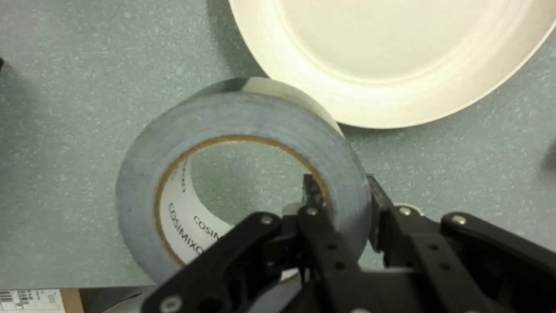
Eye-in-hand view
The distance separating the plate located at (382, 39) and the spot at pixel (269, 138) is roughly 18.9 centimeters.
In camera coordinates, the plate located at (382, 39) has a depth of 26.8 centimeters.
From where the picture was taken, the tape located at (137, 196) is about 13.7 centimeters away.
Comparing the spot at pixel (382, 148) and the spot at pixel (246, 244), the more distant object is the spot at pixel (382, 148).
